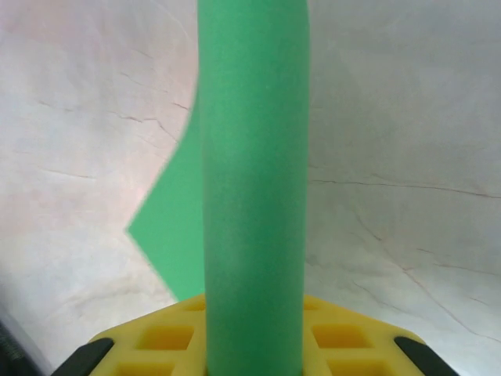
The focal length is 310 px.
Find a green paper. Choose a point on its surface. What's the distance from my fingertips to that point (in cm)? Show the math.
Where the fingertips would meet: pixel (251, 305), depth ~ 9.3 cm
Green paper: pixel (253, 42), depth ~ 4.6 cm
Forward = object depth - fingertip depth = 4.6 - 9.3 = -4.7 cm
Right of the fingertips ~ -0.1 cm
Down from the fingertips ~ -5.7 cm
Total distance = sqrt(forward**2 + right**2 + down**2) = sqrt((-4.7)**2 + (-0.1)**2 + (-5.7)**2) = 7.4 cm
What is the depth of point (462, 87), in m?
0.110
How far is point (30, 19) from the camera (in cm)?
25.1
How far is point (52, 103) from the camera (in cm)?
24.1
